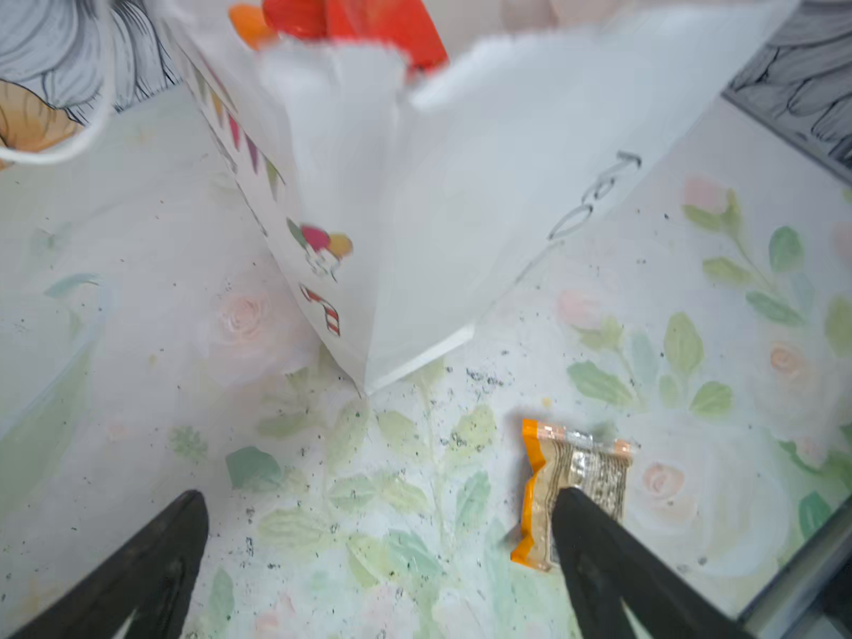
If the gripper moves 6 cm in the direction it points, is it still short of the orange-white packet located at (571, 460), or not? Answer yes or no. yes
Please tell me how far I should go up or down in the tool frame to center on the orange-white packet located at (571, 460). down 11.9 cm
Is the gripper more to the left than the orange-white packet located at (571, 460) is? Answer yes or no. yes
